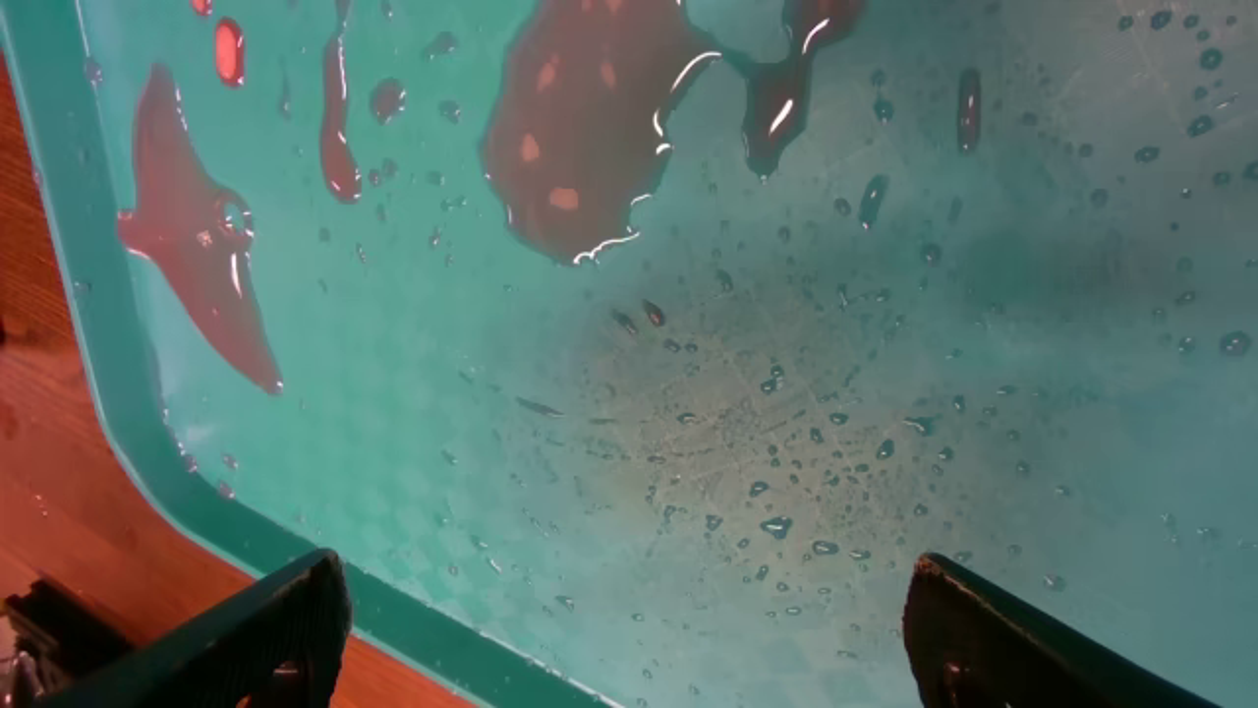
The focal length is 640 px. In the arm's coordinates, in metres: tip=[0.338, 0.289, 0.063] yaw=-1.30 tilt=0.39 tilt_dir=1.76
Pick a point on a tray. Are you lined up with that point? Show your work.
Tray: at (631, 502)
Going straight down, the gripper lands at: (730, 399)
Gap right in the image ~ -0.026 m
Gap up in the image ~ -0.037 m
Image right, in the arm's axes = (cos(yaw), sin(yaw)) = (cos(-1.30), sin(-1.30)) = (0.267, -0.964)
Image up, in the arm's axes = (-sin(yaw), cos(yaw)) = (0.964, 0.267)
Move = gap right * image right + gap up * image up = -0.026 * (0.267, -0.964) + (-0.037) * (0.964, 0.267) = (-0.043, 0.015) m
Target = tip + move = (0.338, 0.289) + (-0.043, 0.015) = (0.295, 0.304) m
Distance to move = sqrt((-0.043)**2 + 0.015**2) = 0.046 m
Lined up (within 0.02 m)? 0.046 >= 0.02, so no
